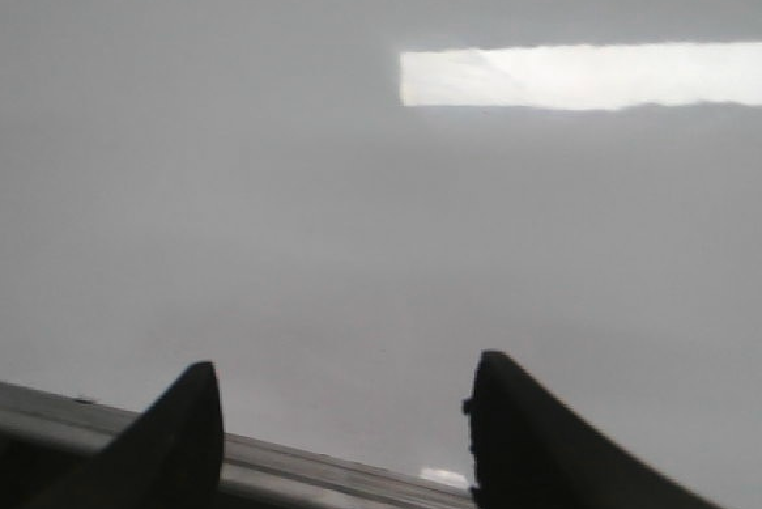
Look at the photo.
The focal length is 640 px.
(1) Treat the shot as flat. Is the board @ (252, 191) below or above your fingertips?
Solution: In the shot, the board @ (252, 191) is above the fingertips.
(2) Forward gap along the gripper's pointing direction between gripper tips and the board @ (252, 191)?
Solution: Approx. 7.2 inches.
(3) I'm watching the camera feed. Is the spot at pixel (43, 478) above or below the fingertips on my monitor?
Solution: In the frame, the spot at pixel (43, 478) is below the fingertips.
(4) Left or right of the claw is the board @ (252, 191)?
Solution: It's left for the board @ (252, 191).
